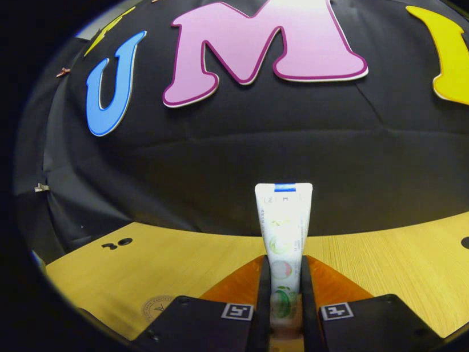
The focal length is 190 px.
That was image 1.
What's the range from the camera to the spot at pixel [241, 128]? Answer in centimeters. 29.4 centimeters
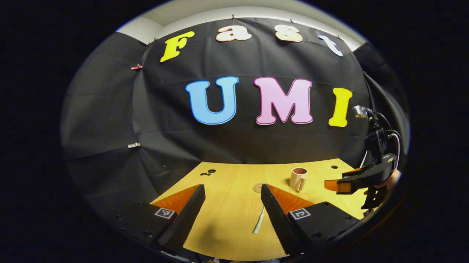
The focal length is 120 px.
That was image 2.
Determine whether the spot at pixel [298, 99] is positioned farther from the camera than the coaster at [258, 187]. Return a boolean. true
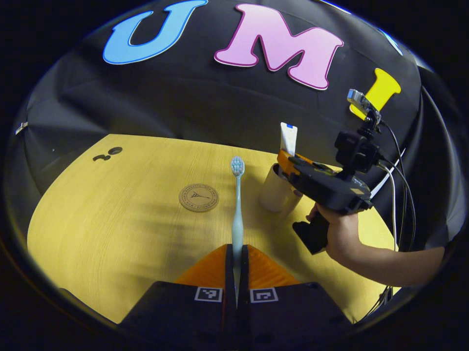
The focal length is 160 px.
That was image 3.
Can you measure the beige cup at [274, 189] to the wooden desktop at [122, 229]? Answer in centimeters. 31.7 centimeters
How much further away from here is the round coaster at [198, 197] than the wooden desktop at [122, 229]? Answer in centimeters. 11.7 centimeters
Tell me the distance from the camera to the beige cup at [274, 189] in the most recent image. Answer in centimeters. 31.6 centimeters
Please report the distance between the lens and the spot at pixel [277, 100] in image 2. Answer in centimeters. 61.7 centimeters
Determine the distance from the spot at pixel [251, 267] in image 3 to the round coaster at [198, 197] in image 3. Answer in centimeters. 26.4 centimeters
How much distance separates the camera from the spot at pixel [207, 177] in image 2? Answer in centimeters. 61.5 centimeters
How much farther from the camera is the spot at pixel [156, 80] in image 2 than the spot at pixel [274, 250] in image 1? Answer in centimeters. 56.1 centimeters
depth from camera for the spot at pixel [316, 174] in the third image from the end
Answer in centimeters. 28.3 centimeters
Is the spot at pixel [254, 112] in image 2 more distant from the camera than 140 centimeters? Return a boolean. false
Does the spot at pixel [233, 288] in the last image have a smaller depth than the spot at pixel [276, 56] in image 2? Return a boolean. true
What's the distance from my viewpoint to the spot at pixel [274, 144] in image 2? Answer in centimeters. 69.8 centimeters
